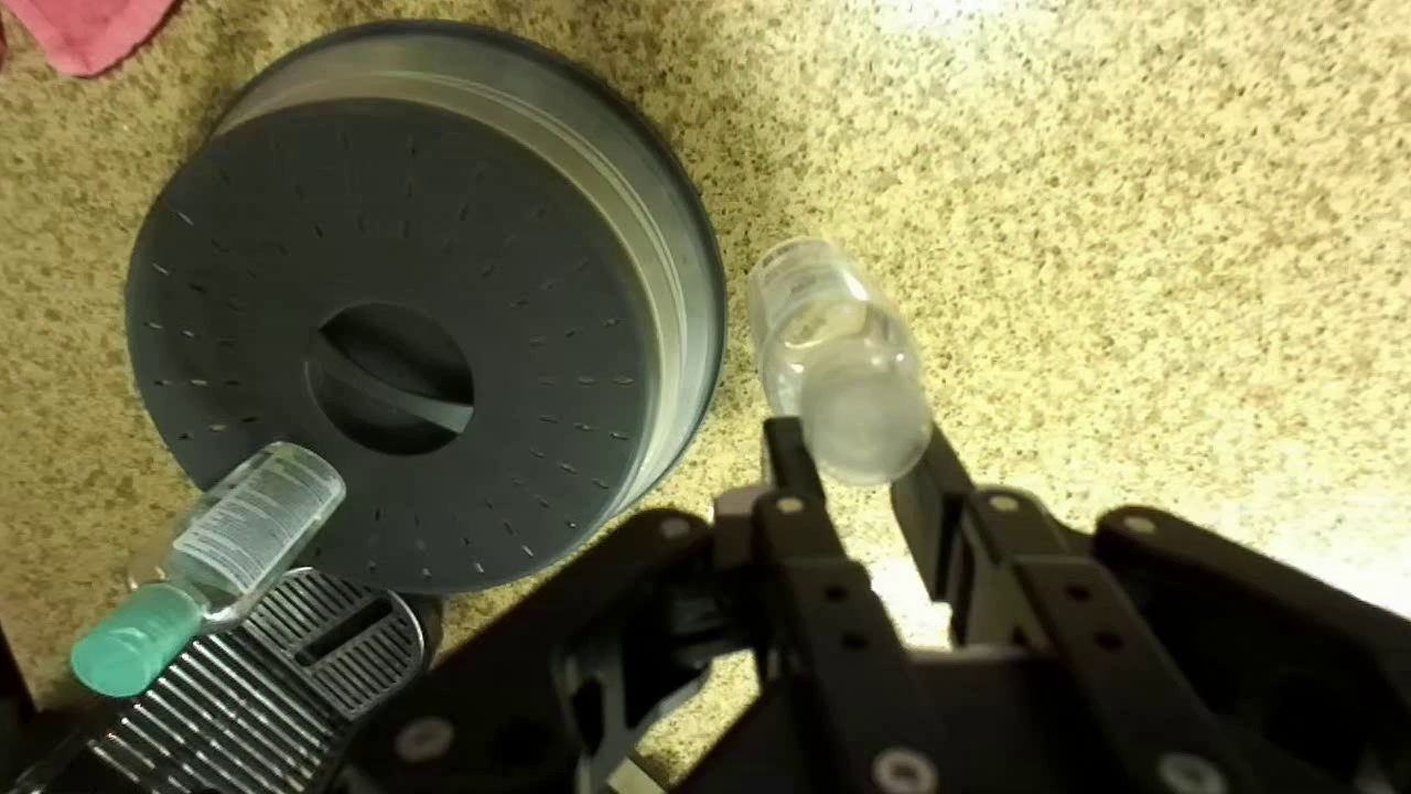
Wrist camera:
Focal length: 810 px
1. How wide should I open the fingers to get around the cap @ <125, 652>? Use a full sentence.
The real width of the cap @ <125, 652> is roughly 2.3 centimeters.
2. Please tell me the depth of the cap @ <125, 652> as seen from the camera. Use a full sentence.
The range from the camera to the cap @ <125, 652> is 23.6 centimeters.
